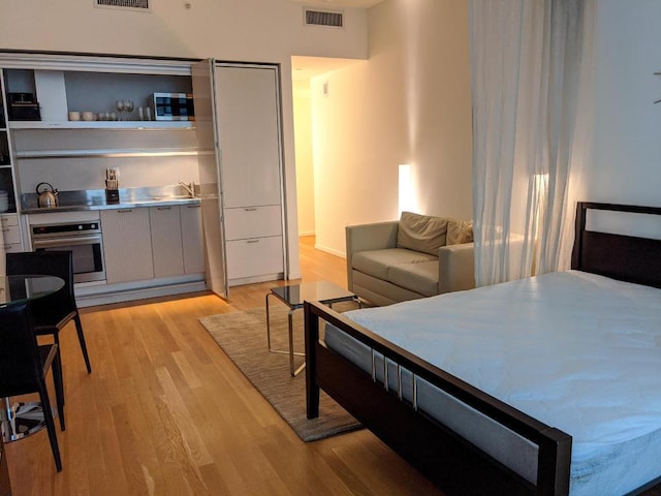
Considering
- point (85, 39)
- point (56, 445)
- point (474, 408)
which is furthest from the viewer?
point (85, 39)

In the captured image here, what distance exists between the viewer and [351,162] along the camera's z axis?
21.5ft

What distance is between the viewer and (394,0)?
5.40 m

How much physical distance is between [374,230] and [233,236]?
1.51 meters

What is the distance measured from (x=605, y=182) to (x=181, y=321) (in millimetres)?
3414

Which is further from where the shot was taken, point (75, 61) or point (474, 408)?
point (75, 61)

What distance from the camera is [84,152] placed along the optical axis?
5047 mm

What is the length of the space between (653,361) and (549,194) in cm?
172

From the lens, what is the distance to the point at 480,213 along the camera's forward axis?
11.0 feet

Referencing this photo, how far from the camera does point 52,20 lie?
180 inches

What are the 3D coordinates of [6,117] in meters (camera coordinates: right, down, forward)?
(-2.80, -1.13, 4.56)

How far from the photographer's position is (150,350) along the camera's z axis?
3824 mm

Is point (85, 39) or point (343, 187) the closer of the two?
point (85, 39)

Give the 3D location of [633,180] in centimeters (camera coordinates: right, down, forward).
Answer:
(191, -43, 333)

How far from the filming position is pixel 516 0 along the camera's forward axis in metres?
3.18

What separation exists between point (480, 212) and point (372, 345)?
157cm

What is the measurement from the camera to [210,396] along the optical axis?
309 cm

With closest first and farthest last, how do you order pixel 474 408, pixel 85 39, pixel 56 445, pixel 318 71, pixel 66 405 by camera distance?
pixel 474 408 < pixel 56 445 < pixel 66 405 < pixel 85 39 < pixel 318 71

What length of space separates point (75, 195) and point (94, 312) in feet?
4.20

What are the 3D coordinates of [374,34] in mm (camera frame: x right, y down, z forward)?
(483, -2349, 5816)

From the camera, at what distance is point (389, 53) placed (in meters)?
5.57

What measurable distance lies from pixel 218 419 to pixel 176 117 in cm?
348

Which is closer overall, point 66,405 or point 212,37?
point 66,405
